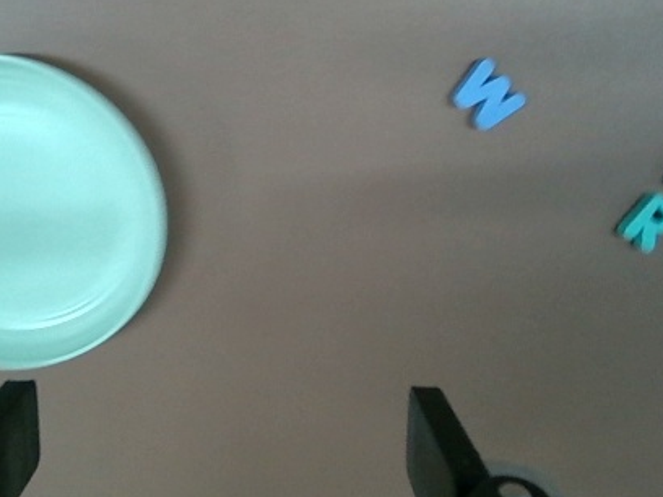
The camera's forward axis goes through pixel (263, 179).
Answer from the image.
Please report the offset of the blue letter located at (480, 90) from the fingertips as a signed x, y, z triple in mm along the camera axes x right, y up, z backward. (144, 117, -222)
